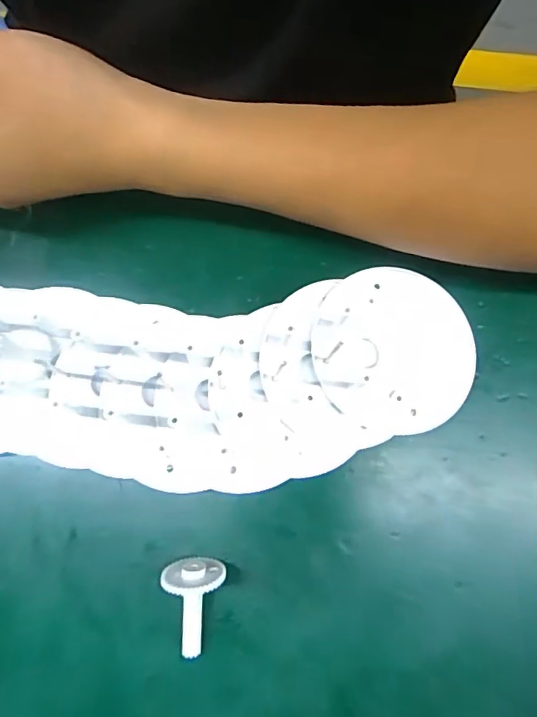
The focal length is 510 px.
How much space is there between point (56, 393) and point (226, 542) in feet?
0.268

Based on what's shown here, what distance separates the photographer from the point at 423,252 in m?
0.168

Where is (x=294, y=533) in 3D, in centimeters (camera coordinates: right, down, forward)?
(1.0, 5.9, 19.0)

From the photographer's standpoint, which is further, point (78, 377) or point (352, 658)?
point (78, 377)

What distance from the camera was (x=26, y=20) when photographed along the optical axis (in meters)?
0.279

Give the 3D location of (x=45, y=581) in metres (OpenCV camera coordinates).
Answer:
(-0.075, 0.074, 0.196)

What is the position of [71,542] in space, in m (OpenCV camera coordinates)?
(-0.068, 0.062, 0.198)

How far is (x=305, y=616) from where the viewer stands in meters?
0.183

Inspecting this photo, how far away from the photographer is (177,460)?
19.0 cm

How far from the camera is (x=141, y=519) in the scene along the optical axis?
197 millimetres

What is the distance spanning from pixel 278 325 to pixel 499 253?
0.082 metres

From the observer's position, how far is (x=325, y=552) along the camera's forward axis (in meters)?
0.187

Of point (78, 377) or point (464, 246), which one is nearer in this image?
point (464, 246)

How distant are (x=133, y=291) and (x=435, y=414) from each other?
5.03 inches

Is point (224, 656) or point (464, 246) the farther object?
point (224, 656)

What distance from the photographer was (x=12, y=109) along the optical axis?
0.167 meters

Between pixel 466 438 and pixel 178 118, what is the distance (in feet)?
0.508

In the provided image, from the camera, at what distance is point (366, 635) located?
178 millimetres

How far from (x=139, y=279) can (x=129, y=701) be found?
0.143 meters

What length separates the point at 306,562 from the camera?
187mm

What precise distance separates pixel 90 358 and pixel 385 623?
0.449ft
